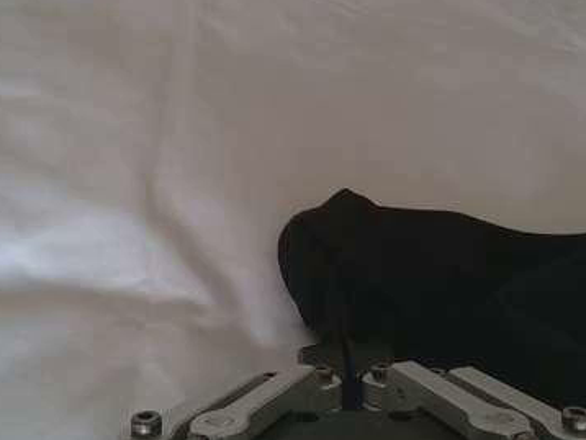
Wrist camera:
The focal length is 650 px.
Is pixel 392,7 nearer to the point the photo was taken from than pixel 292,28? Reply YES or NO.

NO

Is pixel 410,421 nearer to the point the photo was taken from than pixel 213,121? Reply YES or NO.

YES

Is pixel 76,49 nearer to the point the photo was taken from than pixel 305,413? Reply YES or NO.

NO

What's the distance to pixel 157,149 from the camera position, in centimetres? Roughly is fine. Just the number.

28

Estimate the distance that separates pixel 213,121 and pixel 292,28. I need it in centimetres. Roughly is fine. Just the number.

14

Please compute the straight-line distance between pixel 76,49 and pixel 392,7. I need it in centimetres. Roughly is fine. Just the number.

28

